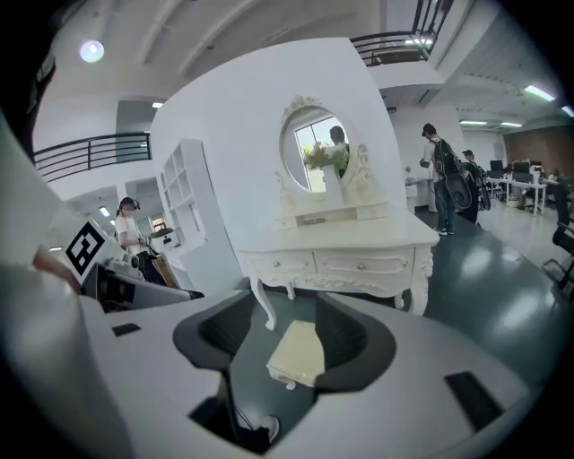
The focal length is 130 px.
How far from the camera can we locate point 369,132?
597 mm

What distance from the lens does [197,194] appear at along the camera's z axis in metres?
1.244

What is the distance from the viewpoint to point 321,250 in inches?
21.69

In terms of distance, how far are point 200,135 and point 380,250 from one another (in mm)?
1931

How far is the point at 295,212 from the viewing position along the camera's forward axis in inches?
38.47

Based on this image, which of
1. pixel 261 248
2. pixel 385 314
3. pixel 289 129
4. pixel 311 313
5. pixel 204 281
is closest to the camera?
pixel 385 314

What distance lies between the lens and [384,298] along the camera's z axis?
34.36 inches

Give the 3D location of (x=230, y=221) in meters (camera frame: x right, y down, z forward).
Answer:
(-0.602, -0.065, 1.420)

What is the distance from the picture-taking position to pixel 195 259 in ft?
3.917

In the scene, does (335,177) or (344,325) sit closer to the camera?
(344,325)

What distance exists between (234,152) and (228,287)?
1.457 meters

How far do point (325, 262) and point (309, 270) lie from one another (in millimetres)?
95

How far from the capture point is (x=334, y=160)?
25.64 inches

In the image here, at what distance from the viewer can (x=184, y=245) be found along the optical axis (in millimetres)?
1468

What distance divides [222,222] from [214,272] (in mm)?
578

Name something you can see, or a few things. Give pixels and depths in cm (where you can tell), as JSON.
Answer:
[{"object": "table", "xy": [340, 241], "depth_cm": 52.8}, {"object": "stool", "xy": [300, 356]}]

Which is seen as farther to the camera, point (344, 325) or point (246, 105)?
point (246, 105)

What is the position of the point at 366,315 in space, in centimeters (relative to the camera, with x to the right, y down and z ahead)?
(4.1, 4.5, 5.6)
